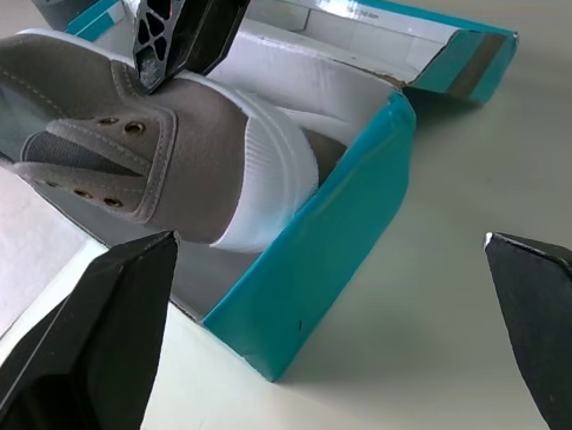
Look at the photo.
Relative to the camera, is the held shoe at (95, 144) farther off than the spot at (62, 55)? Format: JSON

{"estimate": false}

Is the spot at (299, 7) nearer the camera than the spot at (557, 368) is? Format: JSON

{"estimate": false}

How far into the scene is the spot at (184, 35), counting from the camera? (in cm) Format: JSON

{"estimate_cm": 19.7}

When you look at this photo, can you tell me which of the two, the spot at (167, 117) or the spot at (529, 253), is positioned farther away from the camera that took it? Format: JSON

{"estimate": "spot at (167, 117)"}

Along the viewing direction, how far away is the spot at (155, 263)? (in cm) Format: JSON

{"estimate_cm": 8.9}

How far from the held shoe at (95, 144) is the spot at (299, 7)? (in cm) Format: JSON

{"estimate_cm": 23.4}

